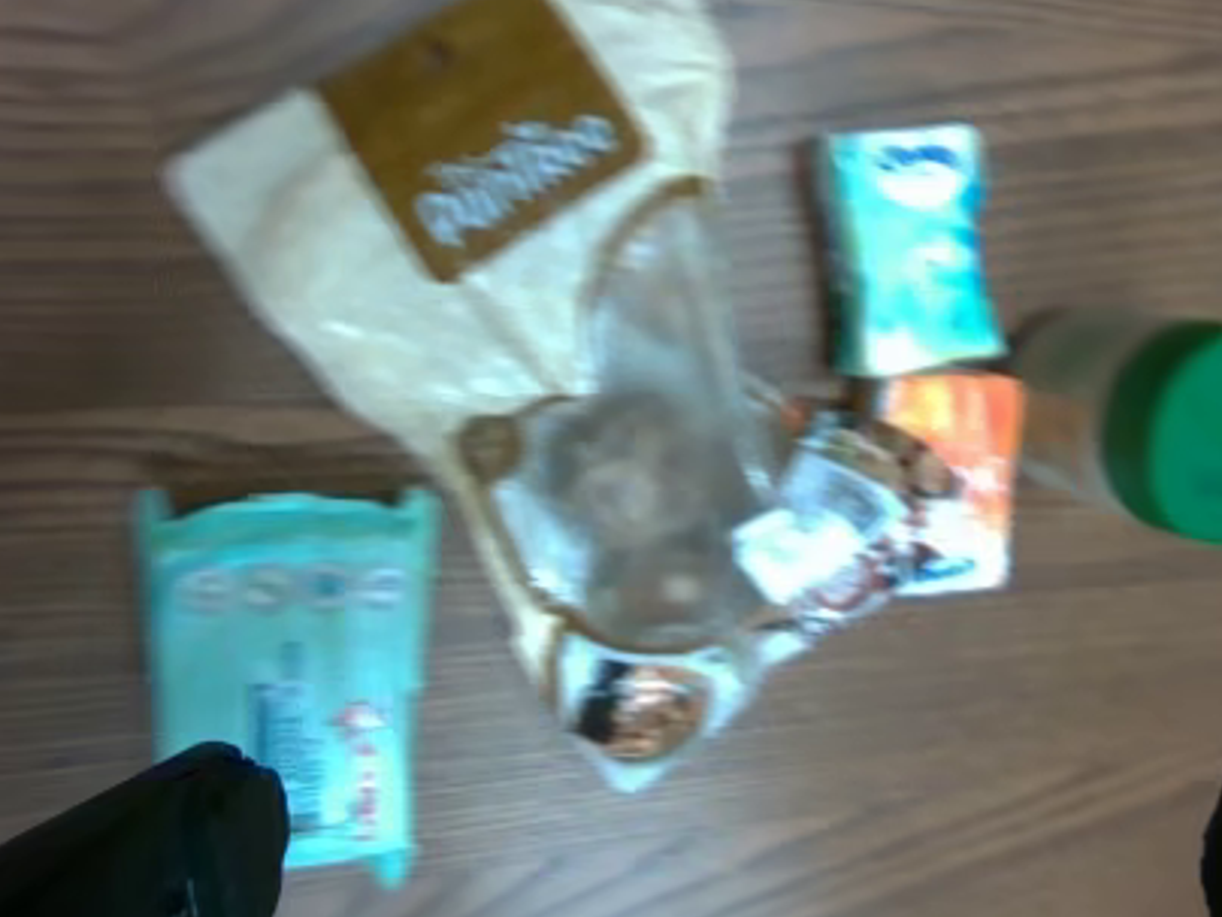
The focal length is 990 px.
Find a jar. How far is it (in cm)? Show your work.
Position in the image: (1172, 434)
Opposite edges: (1143, 522), (1183, 321)
Size in the image = √((1183 - 1143)² + (522 - 321)²) = 205 px
True size ≈ 6.1 cm
Depth = focal length · true size / size in the image = 990 · 6.1 / 205 = 29.5 cm
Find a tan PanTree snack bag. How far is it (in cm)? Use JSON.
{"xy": [446, 210], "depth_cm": 25.7}
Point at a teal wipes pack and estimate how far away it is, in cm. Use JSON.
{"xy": [285, 573], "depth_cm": 27.3}
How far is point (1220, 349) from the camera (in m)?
0.279
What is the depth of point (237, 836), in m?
0.093
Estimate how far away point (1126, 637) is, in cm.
40.0
